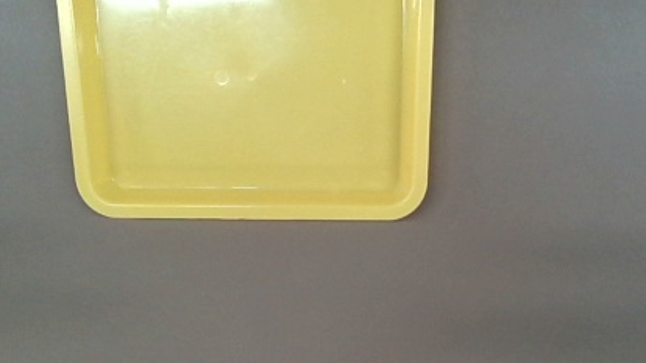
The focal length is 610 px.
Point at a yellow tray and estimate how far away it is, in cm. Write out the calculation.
Position in the image: (252, 200)
Edge pixels: (63, 68), (433, 68)
Apparent size = 433 - 63 = 370 px
True size ≈ 33.5 cm
Depth = focal length × true size / apparent size = 610 × 33.5 / 370 = 55.2 cm
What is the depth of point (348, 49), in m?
0.560
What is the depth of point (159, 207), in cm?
57.8
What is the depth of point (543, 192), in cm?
59.1
